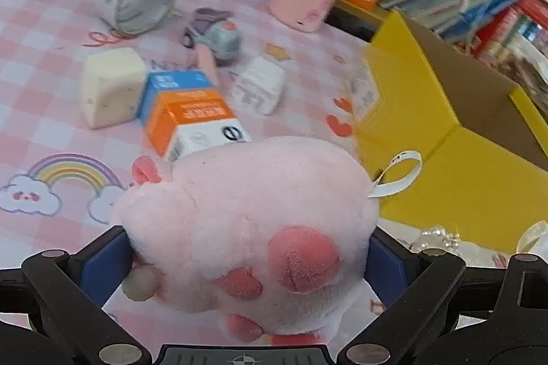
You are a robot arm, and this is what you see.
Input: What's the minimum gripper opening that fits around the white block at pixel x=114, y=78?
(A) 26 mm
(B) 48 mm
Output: (B) 48 mm
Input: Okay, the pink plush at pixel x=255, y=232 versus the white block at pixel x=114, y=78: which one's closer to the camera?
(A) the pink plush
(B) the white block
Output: (A) the pink plush
